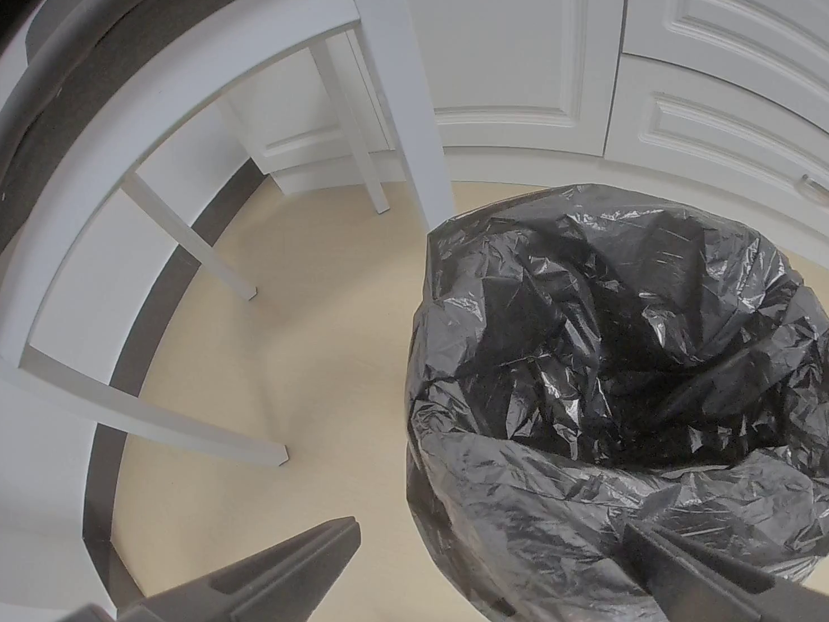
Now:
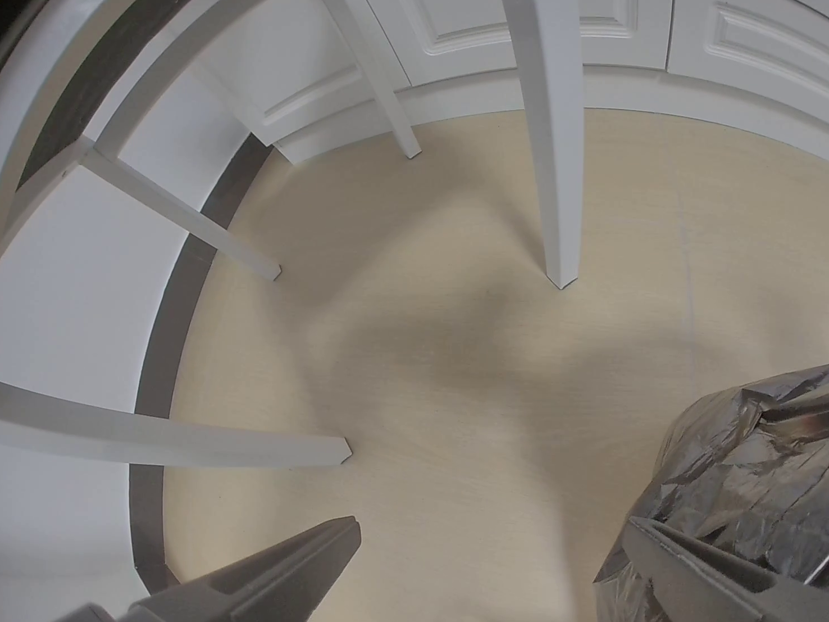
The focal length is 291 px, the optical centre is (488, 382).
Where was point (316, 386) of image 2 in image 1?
[269, 398]
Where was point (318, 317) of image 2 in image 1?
[280, 340]
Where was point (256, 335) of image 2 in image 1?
[226, 345]
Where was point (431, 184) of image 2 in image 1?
[390, 240]
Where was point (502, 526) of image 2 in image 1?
[398, 533]
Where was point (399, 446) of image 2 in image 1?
[327, 458]
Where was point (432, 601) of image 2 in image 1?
[337, 593]
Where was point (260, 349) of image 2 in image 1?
[228, 359]
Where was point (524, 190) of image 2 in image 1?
hidden
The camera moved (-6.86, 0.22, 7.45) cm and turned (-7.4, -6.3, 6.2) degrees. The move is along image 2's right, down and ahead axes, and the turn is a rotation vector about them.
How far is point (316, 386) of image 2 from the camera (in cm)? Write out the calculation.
In image 1: (269, 398)
Lens distortion: too large to triangulate
Estimated depth: about 36.7 cm
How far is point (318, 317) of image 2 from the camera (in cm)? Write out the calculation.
In image 1: (280, 340)
Lens distortion: too large to triangulate
Estimated depth: about 39.2 cm
